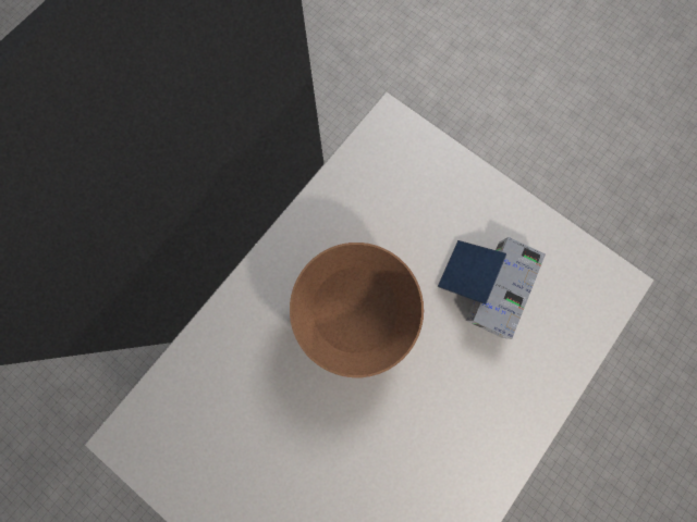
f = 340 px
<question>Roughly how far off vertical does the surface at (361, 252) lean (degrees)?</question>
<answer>14</answer>
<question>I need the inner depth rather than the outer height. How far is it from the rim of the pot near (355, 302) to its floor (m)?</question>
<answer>0.08</answer>
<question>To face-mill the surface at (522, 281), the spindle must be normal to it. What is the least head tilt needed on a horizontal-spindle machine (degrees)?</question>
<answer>90</answer>
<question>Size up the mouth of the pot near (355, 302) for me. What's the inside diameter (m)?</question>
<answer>0.17</answer>
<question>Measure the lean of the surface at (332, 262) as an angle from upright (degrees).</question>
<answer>17</answer>
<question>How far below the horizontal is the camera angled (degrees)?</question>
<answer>80</answer>
